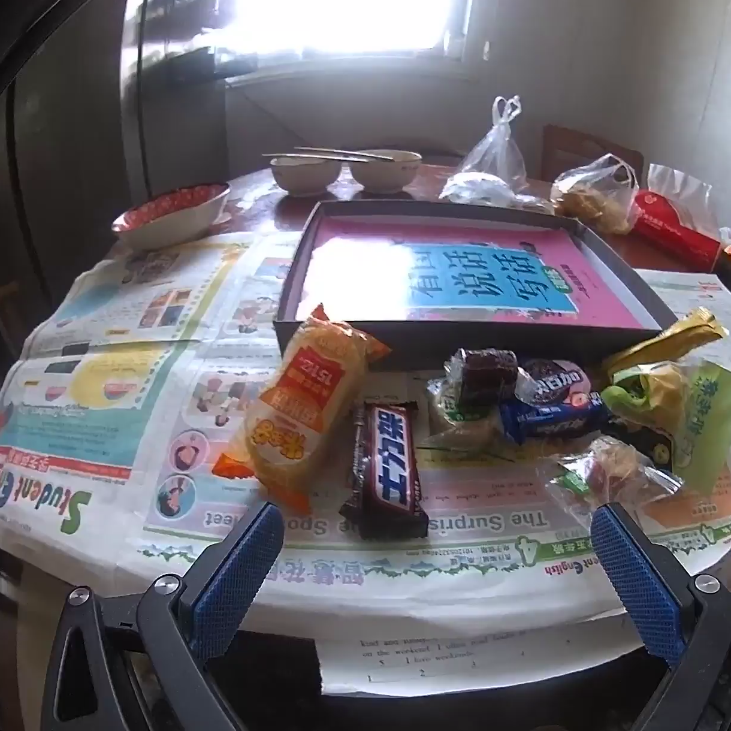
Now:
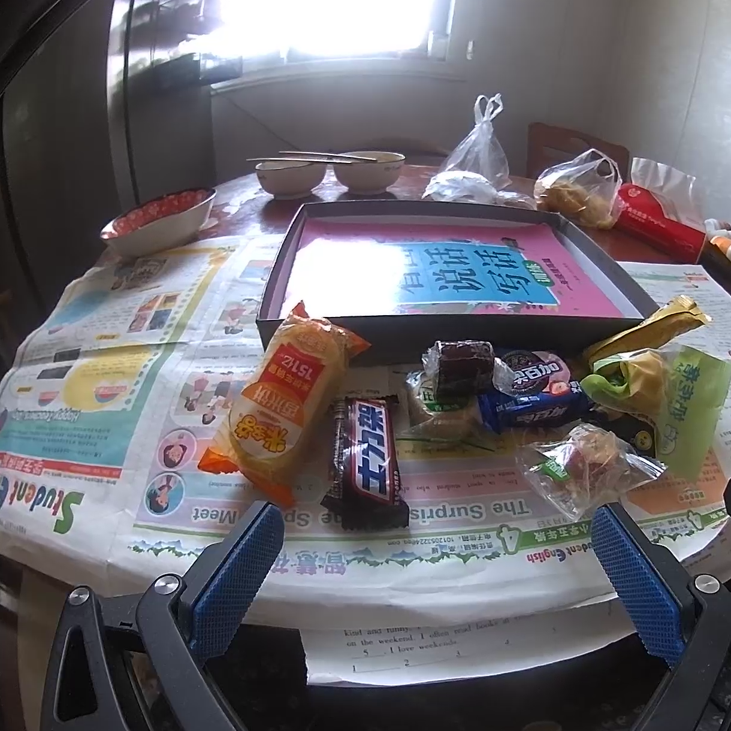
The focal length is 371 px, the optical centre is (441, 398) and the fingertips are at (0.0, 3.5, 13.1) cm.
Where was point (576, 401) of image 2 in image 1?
[596, 413]
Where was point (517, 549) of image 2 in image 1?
[536, 561]
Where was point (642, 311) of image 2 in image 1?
[660, 322]
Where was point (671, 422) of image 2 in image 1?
[688, 435]
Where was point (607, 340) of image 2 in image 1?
[627, 350]
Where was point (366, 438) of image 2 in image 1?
[386, 446]
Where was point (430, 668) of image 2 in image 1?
[445, 679]
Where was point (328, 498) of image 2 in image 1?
[346, 507]
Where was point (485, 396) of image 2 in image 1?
[506, 406]
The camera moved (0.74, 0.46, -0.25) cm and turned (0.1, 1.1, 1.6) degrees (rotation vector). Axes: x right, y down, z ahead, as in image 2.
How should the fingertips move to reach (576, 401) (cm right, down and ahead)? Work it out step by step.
Match in image 1: (596, 413)
Lens distortion: too large to triangulate
Estimated depth ≈ 20.2 cm
Right of the camera ≈ 7.7 cm
Down from the camera ≈ 0.2 cm
Offset = (right, down, depth) - fingertips = (7.7, 0.2, 20.2) - (0.0, 3.5, 13.1) = (7.7, -3.3, 7.1) cm
Between the fingers? no
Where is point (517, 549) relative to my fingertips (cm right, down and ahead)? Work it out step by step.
Match in image 1: (536, 561)
Lens distortion: too large to triangulate
Estimated depth ≈ 16.0 cm
Right of the camera ≈ 3.6 cm
Down from the camera ≈ 7.0 cm
Offset = (right, down, depth) - fingertips = (3.6, 7.0, 16.0) - (0.0, 3.5, 13.1) = (3.6, 3.5, 2.9) cm
Between the fingers? no
